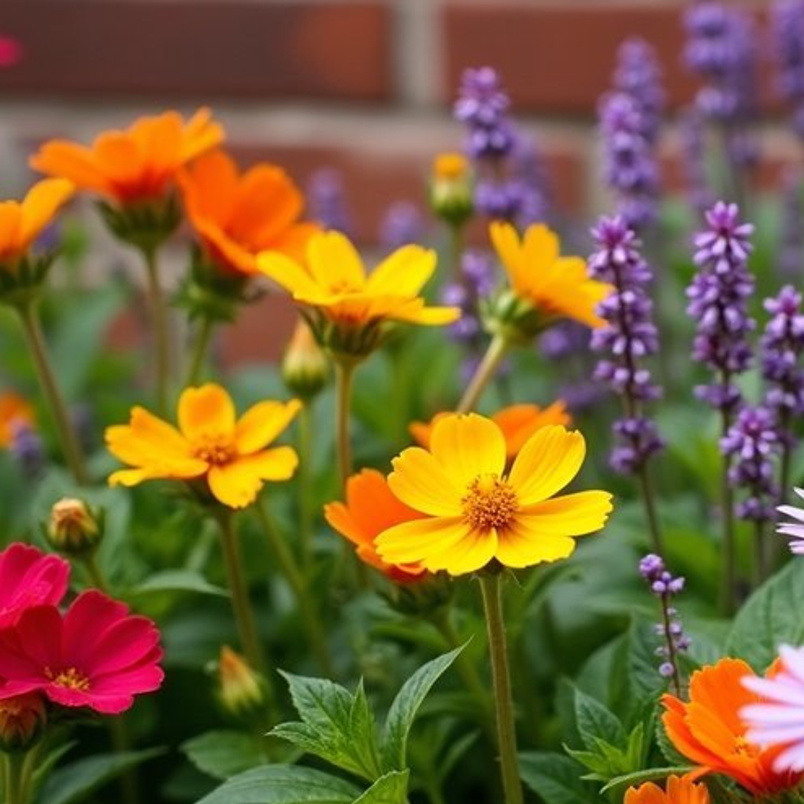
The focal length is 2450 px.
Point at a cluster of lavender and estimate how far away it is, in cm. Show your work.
Location: (625, 340)
Edge pixels: (616, 217), (638, 472)
Size in pixels = √((638 − 616)² + (472 − 217)²) = 256 px
Real size ≈ 7.1 cm
Distance from the camera = focal length × real size / size in pixels = 2450 × 7.1 / 256 = 67.9 cm
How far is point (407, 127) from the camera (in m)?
1.17
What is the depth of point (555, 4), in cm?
113.6
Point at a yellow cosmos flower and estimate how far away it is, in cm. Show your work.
Location: (489, 500)
Edge pixels: (378, 536), (609, 493)
Size in pixels = √((609 − 378)² + (536 − 493)²) = 235 px
Real size ≈ 5.7 cm
Distance from the camera = focal length × real size / size in pixels = 2450 × 5.7 / 235 = 59.4 cm
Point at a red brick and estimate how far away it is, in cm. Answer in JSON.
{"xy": [186, 43], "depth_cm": 117.3}
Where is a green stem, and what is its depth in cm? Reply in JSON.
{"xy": [503, 712], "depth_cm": 60.6}
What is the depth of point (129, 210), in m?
0.74
